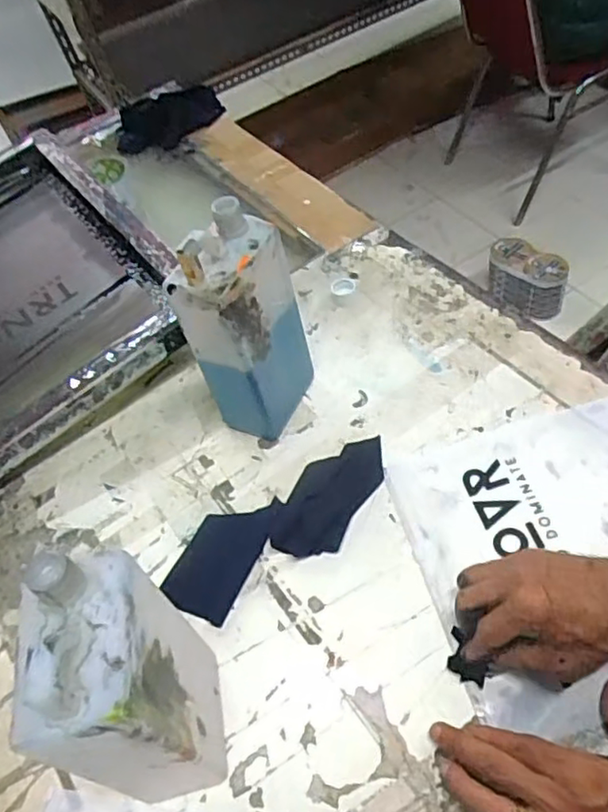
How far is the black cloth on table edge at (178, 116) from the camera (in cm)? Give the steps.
Opposite edges: (117, 133), (225, 109)
Real span ~ 17.7 cm
Span in pixels = sqrt((225 - 117)**2 + (133 - 109)**2) = 111 px
Focal length ~ 630 px
Distance from the camera = focal length * real span / span in pixels = 630 * 17.7 / 111 = 100.5 cm
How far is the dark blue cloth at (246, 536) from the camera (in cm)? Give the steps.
Opposite edges: (162, 591), (382, 449)
Real span ~ 23.2 cm
Span in pixels = sqrt((382 - 162)**2 + (591 - 449)**2) = 262 px
Distance from the camera = focal length * real span / span in pixels = 630 * 23.2 / 262 = 55.8 cm
